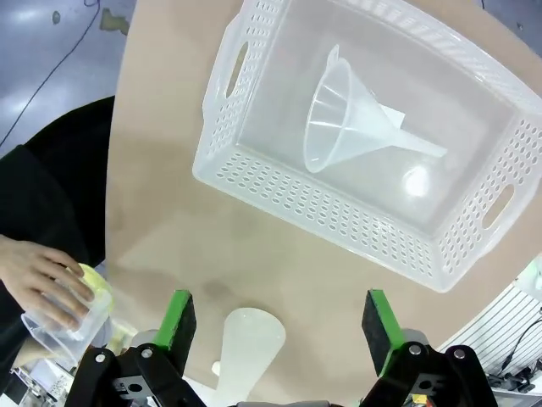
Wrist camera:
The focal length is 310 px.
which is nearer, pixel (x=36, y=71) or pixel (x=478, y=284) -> pixel (x=478, y=284)
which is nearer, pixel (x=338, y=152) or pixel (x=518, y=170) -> pixel (x=518, y=170)
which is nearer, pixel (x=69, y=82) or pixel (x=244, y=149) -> pixel (x=244, y=149)
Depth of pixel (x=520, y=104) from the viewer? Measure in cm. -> 22.2
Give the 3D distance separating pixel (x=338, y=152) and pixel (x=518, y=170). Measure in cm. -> 19.0
